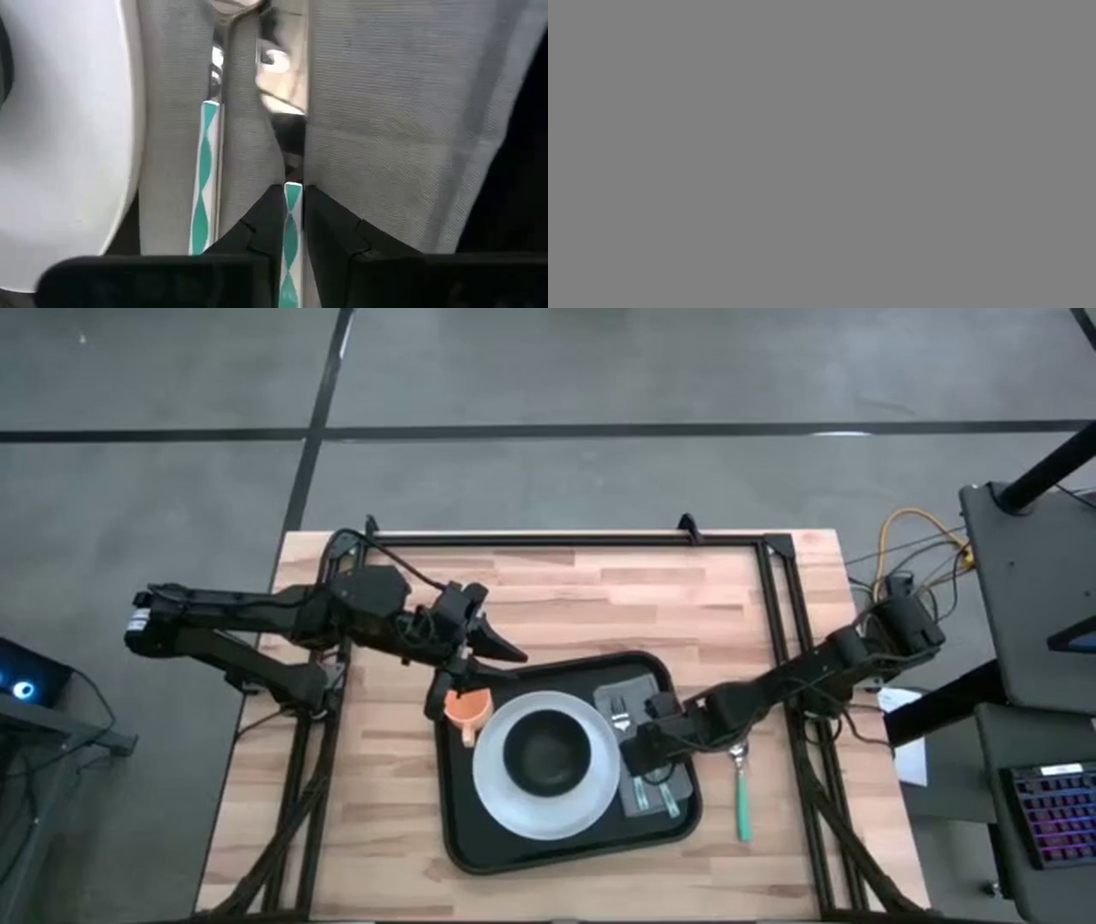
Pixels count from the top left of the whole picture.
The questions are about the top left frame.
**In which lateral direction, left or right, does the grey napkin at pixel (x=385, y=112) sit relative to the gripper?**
right

